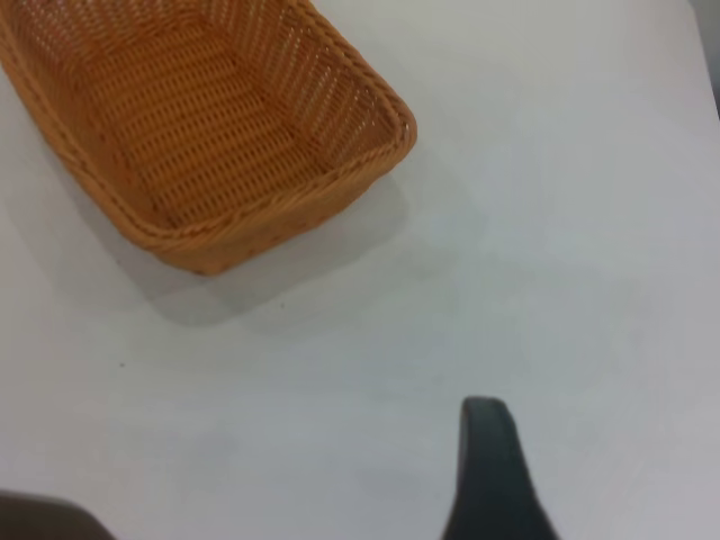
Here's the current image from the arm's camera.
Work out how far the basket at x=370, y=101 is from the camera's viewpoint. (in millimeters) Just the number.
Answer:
468
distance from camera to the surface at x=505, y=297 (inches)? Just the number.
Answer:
19.4
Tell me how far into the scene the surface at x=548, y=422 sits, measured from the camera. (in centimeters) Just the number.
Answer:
44.7
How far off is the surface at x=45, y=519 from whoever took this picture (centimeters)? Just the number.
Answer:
39.4
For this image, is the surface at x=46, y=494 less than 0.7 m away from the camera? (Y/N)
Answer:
Y.
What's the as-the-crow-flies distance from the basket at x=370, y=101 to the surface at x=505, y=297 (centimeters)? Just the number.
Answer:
16.8
